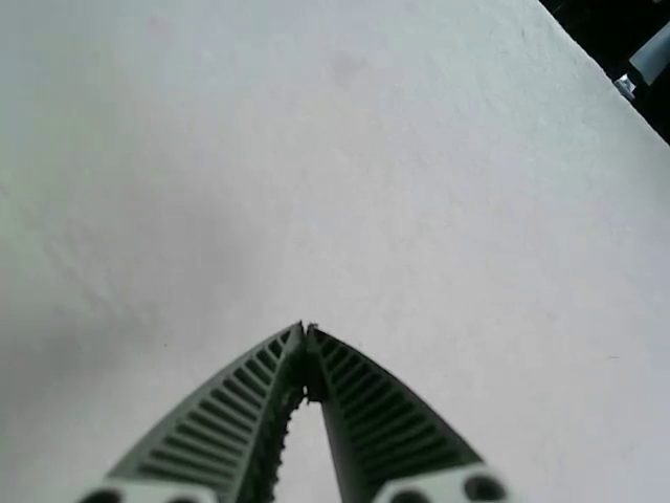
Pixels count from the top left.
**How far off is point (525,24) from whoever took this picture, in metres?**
It's 0.284 metres away.

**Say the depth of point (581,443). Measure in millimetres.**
It's roughly 204 millimetres from the lens.

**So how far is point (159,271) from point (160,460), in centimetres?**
~9.4 centimetres

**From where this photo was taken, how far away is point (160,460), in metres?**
I'd say 0.081 metres.

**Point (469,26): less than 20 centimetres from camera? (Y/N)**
N

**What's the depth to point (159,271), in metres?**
I'd estimate 0.165 metres.

